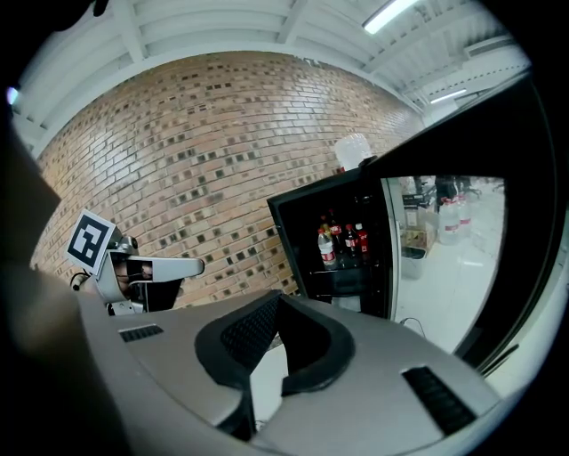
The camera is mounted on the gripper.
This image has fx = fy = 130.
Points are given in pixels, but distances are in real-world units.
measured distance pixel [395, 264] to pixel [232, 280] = 79.6 cm
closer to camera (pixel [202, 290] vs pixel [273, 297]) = pixel [273, 297]
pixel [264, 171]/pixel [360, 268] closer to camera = pixel [360, 268]
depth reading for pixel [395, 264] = 32.3 cm
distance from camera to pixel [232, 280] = 74.2 cm
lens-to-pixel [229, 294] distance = 73.5 cm
